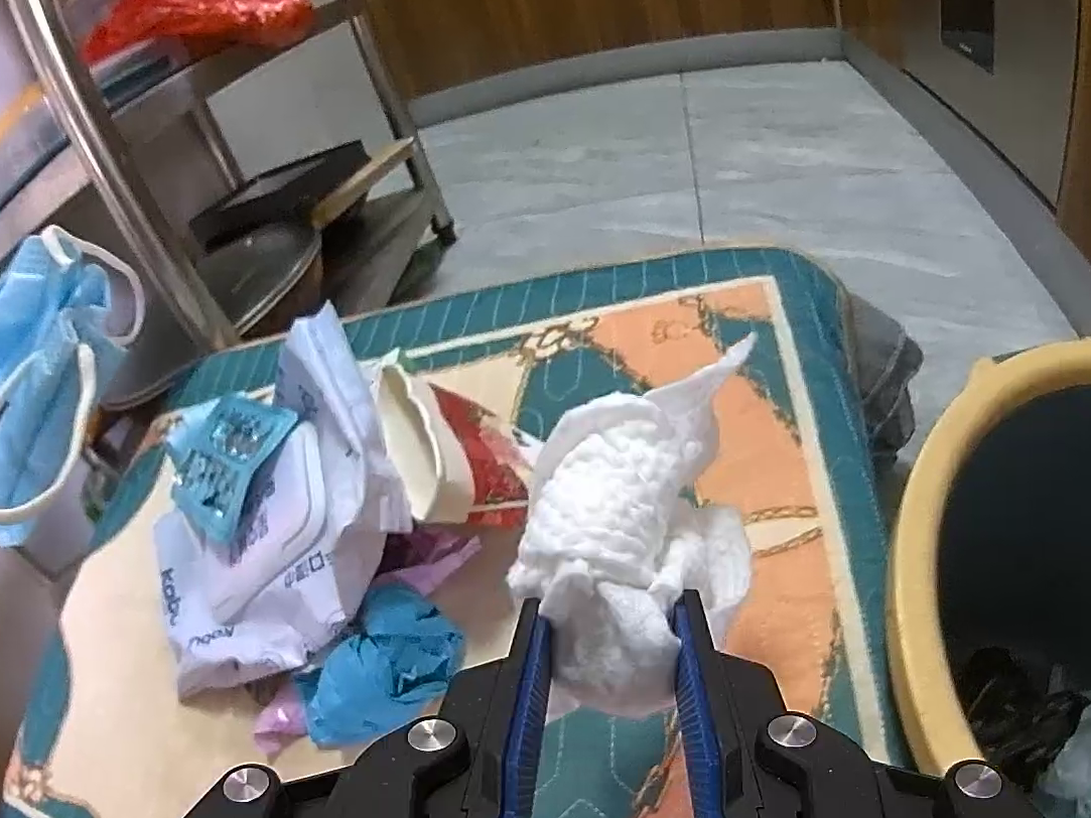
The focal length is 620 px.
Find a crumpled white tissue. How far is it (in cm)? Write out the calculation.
Location: (625, 495)
Edge pixels: (627, 717), (632, 395)
Size in pixels = √((632 - 627)² + (717 - 395)²) = 322 px
Real size ≈ 6.9 cm
Depth = focal length · real size / size in pixels = 620 · 6.9 / 322 = 13.3 cm
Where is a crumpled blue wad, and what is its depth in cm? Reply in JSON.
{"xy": [383, 666], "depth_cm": 19.9}
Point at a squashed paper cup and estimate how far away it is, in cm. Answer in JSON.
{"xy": [453, 454], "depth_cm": 22.3}
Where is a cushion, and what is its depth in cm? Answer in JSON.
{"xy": [776, 424], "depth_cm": 27.3}
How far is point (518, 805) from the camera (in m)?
0.07
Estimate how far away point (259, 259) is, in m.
0.59
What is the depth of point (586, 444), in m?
0.13
